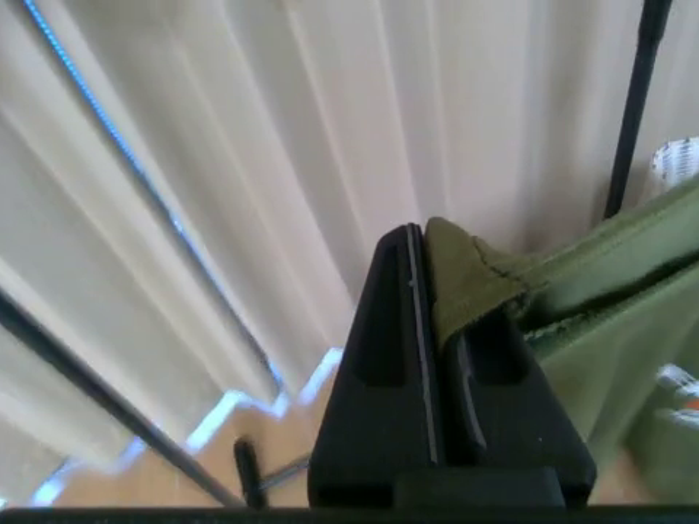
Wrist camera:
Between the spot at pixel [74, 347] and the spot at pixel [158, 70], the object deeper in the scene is the spot at pixel [74, 347].
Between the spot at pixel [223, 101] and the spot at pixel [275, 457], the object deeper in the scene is the spot at pixel [275, 457].
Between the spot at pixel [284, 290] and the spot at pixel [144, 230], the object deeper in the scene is the spot at pixel [284, 290].
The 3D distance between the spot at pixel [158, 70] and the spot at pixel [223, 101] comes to 0.085 meters.
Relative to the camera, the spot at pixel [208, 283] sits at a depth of 0.822 meters.
